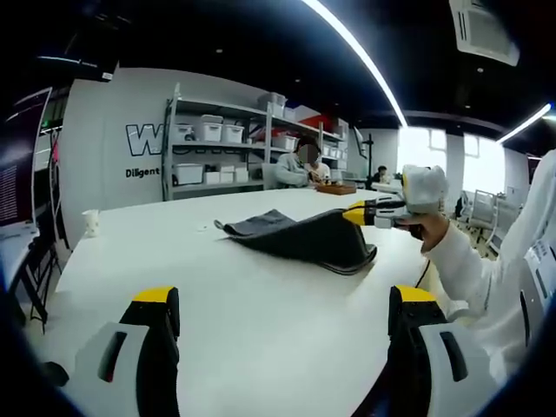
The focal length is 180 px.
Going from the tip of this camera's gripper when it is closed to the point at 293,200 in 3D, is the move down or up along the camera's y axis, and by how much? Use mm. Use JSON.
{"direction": "up", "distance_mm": 102}

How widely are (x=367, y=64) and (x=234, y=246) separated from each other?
3.07m

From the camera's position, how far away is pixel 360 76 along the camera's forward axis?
2.80m

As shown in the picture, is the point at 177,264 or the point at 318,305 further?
the point at 177,264

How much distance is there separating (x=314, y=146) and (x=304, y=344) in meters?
1.87

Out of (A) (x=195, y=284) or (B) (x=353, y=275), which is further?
(B) (x=353, y=275)

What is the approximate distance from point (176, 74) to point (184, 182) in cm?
178.9

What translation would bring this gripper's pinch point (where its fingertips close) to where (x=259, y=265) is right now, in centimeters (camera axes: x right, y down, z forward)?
(-4.3, 6.8, 24.6)

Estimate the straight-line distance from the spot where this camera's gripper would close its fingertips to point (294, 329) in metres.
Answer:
0.14

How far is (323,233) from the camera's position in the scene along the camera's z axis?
0.36m

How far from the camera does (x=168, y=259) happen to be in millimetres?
351

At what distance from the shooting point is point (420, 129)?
438.4 centimetres

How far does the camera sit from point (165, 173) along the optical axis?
2203 millimetres

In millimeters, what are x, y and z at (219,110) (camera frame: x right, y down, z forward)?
(-915, -1447, 2336)

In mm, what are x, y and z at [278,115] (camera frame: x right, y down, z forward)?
(-50, -1624, 2907)

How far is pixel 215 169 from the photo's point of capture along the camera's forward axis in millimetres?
2873

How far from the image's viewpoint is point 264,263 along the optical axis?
1.247ft

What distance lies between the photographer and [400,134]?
4919mm

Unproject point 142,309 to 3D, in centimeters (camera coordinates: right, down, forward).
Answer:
(-7.9, 5.7, 7.0)

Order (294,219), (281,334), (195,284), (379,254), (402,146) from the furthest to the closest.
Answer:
(402,146) → (294,219) → (379,254) → (195,284) → (281,334)

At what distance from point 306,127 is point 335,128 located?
1.79m

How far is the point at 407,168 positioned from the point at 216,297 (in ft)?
1.24

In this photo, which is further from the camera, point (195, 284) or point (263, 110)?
point (263, 110)

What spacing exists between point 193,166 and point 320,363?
252.8 cm

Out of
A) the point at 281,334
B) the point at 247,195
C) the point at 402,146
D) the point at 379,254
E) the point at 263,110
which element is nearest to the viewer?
the point at 281,334

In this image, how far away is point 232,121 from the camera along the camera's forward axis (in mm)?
2900

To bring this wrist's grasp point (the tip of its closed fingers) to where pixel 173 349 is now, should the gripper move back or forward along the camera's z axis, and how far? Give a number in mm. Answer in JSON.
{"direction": "back", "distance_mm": 64}
